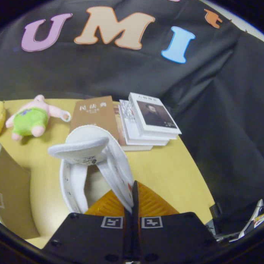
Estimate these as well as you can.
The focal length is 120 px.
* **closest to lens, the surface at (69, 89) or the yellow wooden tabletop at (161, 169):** the yellow wooden tabletop at (161, 169)
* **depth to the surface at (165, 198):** 0.354 m
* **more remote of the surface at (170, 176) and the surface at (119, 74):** the surface at (119, 74)
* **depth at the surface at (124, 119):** 0.483 m
